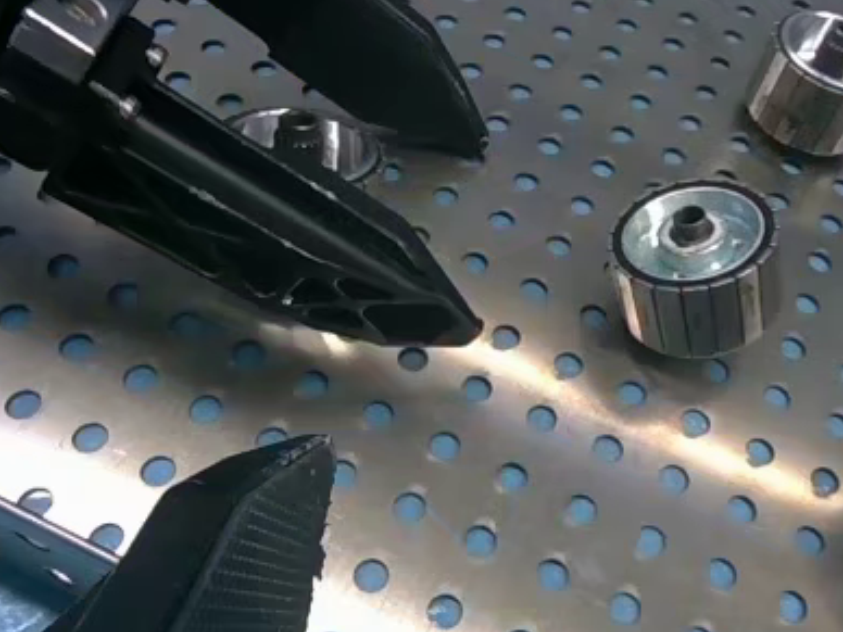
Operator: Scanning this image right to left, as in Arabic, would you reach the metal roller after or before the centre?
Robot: before
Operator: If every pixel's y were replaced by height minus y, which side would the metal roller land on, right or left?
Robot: right
